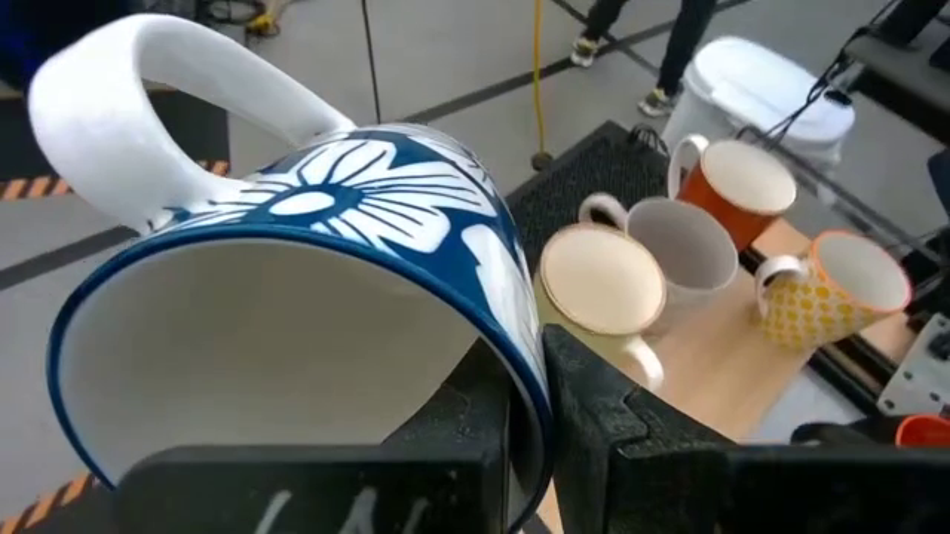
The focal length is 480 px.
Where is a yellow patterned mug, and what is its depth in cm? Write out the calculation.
Position in the image: (836, 288)
Endpoints: (808, 250), (849, 334)
Apparent size = √((849 − 808)² + (334 − 250)²) = 93 px
True size ≈ 8.3 cm
Distance from the camera = focal length × true size ÷ apparent size = 480 × 8.3 ÷ 93 = 42.8 cm
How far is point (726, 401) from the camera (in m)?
0.436
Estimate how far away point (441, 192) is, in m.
0.107
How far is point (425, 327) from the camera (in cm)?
14.3
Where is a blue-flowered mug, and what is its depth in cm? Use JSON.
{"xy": [278, 324], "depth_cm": 13.2}
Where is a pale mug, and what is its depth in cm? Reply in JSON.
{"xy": [674, 229], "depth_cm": 43.5}
